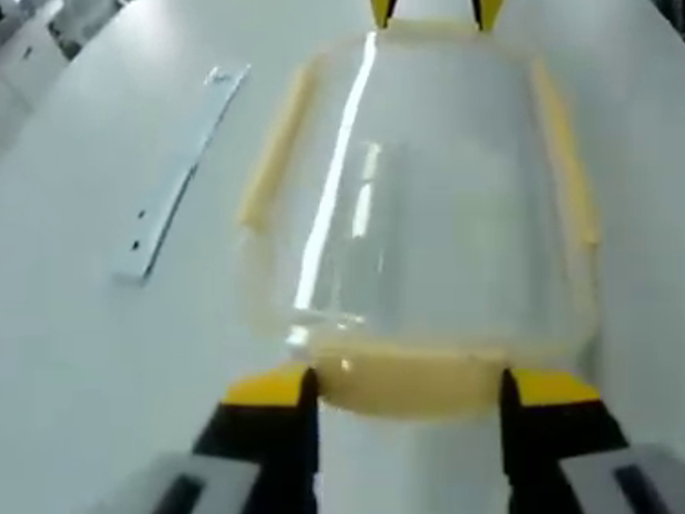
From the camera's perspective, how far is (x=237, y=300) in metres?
0.269

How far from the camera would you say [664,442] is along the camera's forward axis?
14.9 centimetres

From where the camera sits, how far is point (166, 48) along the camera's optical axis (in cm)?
51.6

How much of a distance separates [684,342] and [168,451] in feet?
1.155

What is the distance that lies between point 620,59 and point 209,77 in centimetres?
49.2

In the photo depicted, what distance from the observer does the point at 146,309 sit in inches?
11.13

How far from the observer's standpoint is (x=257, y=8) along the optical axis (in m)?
0.505

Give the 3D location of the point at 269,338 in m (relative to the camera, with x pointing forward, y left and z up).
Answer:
(0.249, 0.049, -0.055)

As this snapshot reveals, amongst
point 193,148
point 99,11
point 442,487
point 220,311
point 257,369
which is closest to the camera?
point 442,487

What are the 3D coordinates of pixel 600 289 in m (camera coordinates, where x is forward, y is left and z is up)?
(0.205, -0.163, -0.027)

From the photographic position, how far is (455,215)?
21.0cm

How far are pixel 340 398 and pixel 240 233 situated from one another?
7.94 inches

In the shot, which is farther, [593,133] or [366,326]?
[593,133]

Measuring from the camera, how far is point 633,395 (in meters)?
0.171

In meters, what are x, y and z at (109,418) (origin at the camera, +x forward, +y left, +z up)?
(0.244, 0.188, -0.135)

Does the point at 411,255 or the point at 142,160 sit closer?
the point at 411,255

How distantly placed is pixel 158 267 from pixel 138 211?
0.076m

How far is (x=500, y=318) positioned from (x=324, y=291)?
0.095m

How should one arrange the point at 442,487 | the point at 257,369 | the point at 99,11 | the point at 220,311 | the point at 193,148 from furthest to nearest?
the point at 99,11 > the point at 193,148 > the point at 220,311 > the point at 257,369 > the point at 442,487

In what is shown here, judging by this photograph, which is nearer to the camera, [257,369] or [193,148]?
[257,369]

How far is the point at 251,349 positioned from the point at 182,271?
9.3 cm

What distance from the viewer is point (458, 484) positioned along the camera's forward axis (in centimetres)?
18.1

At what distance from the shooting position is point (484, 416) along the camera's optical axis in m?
0.194
